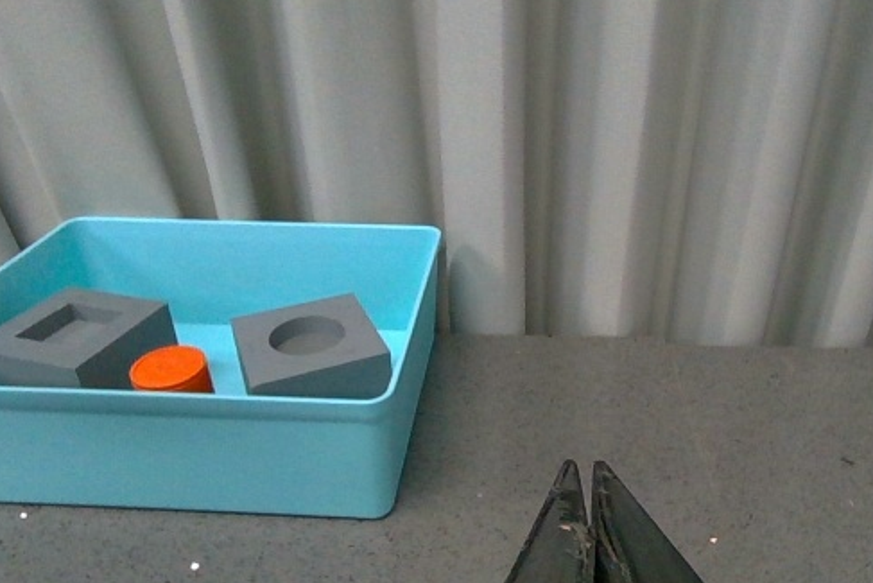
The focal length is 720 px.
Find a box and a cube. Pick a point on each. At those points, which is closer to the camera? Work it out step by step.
Box: at (224, 449), depth ≈ 41.7 cm
Cube: at (316, 347), depth ≈ 49.4 cm
Comparison: 41.7 < 49.4
Answer: box
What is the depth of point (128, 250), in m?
0.61
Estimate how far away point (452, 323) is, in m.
0.66
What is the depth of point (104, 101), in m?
0.55
